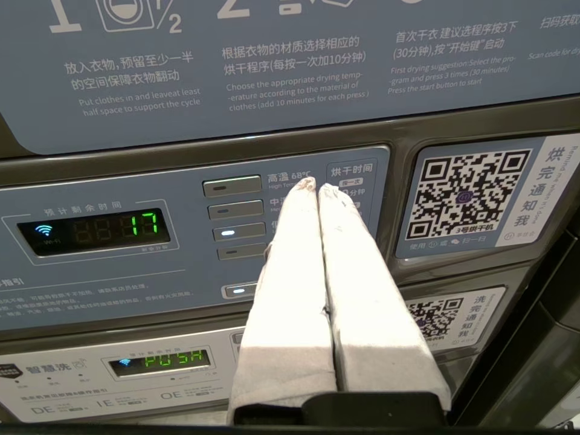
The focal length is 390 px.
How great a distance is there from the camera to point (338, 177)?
0.791ft

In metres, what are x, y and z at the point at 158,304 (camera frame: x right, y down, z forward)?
(-0.098, 0.065, 0.291)

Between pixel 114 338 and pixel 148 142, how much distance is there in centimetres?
18.6

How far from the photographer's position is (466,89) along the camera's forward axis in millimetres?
215

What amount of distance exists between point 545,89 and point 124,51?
0.734 feet

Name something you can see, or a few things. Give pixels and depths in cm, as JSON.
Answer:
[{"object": "blue-grey control panel", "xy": [75, 241], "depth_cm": 23.9}]

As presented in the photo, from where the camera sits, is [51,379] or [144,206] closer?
[144,206]

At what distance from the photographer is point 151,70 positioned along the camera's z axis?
18.2cm

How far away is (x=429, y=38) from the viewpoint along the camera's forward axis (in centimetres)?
19.4

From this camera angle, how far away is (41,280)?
0.842 feet

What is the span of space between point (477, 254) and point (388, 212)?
4.02 inches

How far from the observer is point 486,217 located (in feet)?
0.95

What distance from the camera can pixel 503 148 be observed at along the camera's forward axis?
248mm

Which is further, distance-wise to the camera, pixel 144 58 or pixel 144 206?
pixel 144 206

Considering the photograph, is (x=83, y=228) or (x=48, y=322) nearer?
(x=83, y=228)

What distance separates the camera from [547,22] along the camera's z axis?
20.0cm

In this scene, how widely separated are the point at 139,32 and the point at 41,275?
17.6 cm

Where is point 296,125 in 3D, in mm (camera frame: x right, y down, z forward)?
(4, -49, 212)
